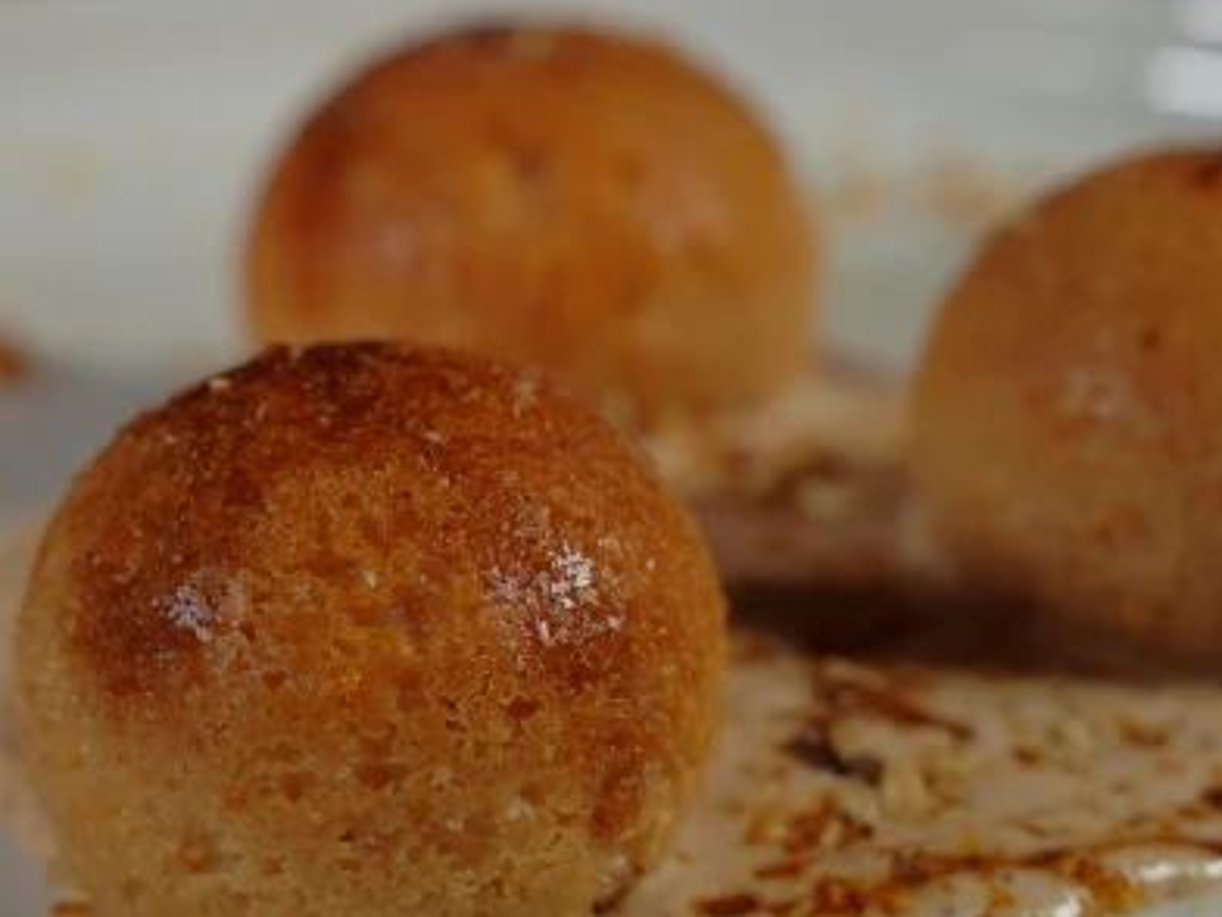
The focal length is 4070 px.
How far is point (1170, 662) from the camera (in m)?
0.271
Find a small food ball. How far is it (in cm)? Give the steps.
Position in the image: (366, 669)
Opposite edges: (29, 743), (715, 594)
Apparent size = √((715 − 29)² + (743 − 594)²) = 702 px
Real size ≈ 4.1 cm
Depth = focal length × real size ÷ apparent size = 4070 × 4.1 ÷ 702 = 23.8 cm
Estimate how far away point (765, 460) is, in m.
0.312
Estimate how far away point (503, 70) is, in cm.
31.5
